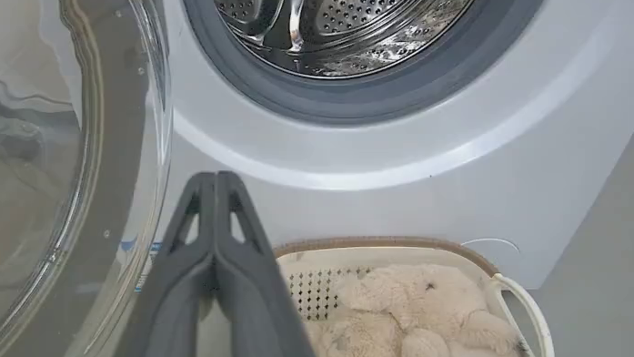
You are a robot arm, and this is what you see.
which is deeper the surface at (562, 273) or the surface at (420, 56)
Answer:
the surface at (562, 273)
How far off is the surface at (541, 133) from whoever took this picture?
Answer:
52.8 centimetres
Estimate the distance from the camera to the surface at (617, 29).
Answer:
46.3 centimetres
